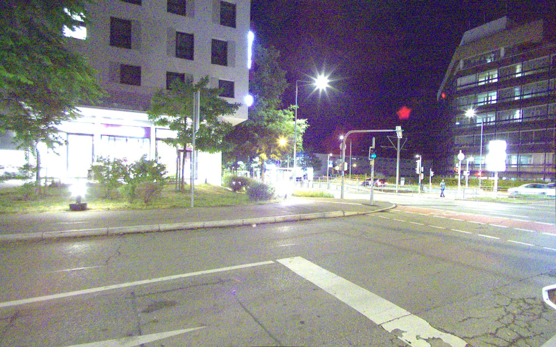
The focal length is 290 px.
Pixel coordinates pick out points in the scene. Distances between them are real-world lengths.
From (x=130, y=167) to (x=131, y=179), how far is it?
83 centimetres

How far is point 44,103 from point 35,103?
235 millimetres

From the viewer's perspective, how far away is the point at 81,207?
8089 millimetres

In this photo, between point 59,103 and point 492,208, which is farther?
point 492,208

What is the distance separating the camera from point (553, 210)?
1418cm

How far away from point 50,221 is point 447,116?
7386 centimetres

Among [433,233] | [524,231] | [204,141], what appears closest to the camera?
[433,233]

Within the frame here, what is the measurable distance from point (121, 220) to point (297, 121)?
2729 cm

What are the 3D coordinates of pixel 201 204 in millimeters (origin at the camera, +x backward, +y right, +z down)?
(-9951, -2742, 956)

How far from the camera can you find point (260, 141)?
1174 inches

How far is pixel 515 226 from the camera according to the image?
28.5 feet

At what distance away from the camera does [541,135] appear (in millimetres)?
46327

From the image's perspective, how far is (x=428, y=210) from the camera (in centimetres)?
1218

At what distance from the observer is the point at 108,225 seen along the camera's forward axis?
20.8 feet

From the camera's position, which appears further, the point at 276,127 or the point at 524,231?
the point at 276,127

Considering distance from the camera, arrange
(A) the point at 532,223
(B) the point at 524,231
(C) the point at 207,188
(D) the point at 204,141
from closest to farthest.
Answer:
(B) the point at 524,231 → (A) the point at 532,223 → (D) the point at 204,141 → (C) the point at 207,188

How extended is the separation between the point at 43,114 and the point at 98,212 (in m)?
5.43

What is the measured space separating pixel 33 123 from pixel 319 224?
916 cm

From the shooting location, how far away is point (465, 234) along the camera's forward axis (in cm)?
728

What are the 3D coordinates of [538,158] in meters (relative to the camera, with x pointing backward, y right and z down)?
(-47.24, 42.74, -2.76)

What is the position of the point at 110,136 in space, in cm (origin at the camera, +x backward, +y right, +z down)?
(-2174, -1297, -285)

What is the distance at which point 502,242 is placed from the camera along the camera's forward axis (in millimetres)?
6593
